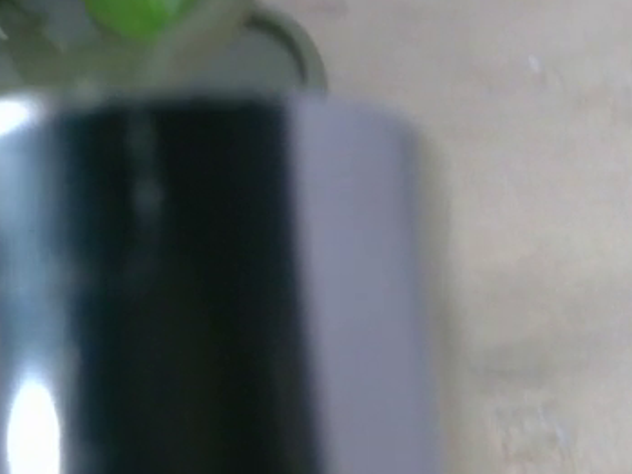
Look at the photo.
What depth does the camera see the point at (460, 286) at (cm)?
Approx. 38.4 centimetres
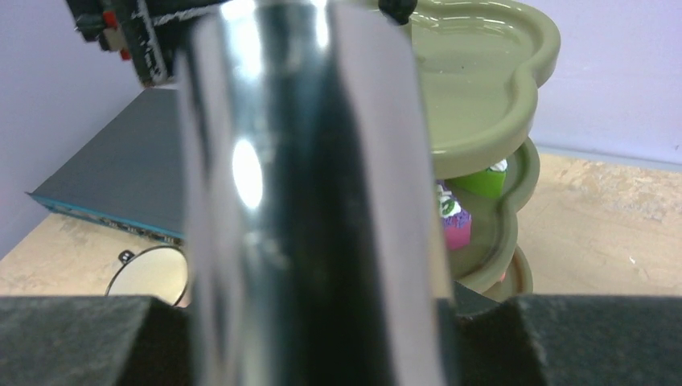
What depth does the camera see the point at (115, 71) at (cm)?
Approx. 67.8 centimetres
